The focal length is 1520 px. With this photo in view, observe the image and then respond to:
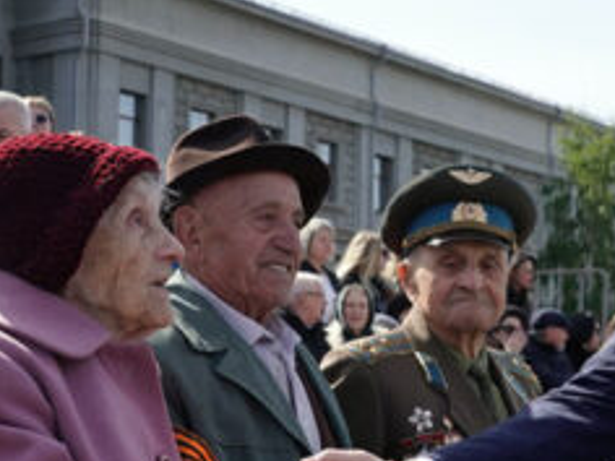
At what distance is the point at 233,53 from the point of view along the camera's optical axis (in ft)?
132

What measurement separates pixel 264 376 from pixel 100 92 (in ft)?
110

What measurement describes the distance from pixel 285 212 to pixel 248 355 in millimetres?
482

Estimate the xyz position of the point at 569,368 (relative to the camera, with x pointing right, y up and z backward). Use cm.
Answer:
(229, -120, -1310)

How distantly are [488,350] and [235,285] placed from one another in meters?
1.27

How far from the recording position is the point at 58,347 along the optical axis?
2.42m

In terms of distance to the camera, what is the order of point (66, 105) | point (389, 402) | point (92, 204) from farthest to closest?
point (66, 105) > point (389, 402) > point (92, 204)

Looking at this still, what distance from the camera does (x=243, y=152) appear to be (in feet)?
12.0

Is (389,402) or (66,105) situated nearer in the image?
(389,402)

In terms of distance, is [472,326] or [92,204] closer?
[92,204]

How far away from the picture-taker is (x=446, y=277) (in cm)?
442

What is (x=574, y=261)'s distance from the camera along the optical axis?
47.2 metres

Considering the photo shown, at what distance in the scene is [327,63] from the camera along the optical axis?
4343cm

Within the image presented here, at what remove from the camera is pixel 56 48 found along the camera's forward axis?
120 ft

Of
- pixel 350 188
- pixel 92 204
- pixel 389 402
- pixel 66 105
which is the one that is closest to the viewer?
pixel 92 204

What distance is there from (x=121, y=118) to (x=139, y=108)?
31.6 inches

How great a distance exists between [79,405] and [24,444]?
21 centimetres

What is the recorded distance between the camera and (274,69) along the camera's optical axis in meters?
41.6

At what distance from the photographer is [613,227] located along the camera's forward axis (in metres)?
48.2

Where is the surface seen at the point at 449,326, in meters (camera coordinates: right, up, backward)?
(0.41, -0.28, -4.38)

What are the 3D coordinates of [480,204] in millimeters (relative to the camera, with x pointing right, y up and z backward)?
(520, 78, -4524)

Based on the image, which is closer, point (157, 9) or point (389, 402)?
point (389, 402)

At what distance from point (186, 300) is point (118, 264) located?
2.87 ft
